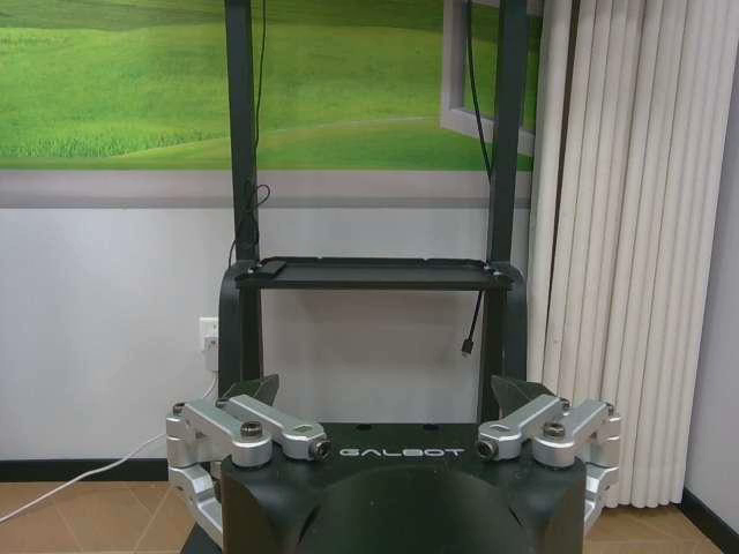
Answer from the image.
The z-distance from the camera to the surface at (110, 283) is 104 centimeters.
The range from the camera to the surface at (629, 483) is 101 centimeters.
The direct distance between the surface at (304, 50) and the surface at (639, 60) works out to 66 centimeters.
